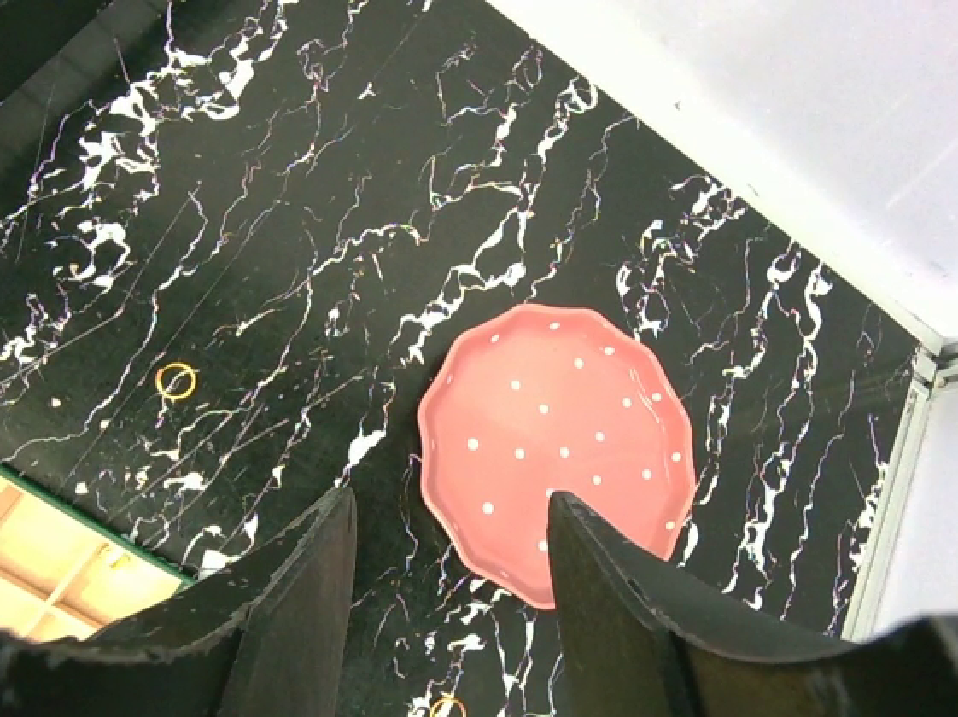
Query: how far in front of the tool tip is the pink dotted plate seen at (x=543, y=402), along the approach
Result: about 21.3 centimetres
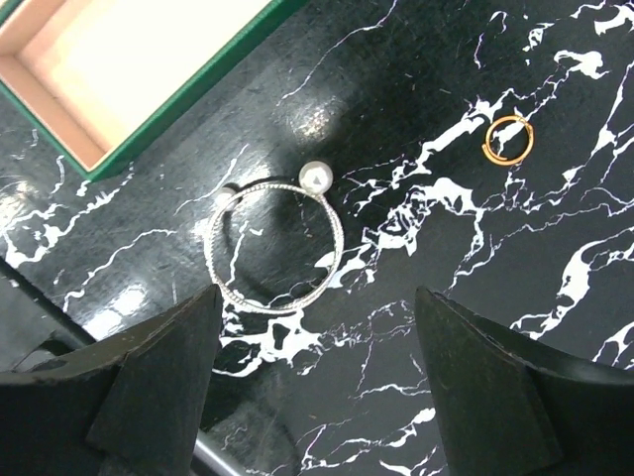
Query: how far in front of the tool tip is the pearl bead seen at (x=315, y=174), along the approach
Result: about 5.8 centimetres
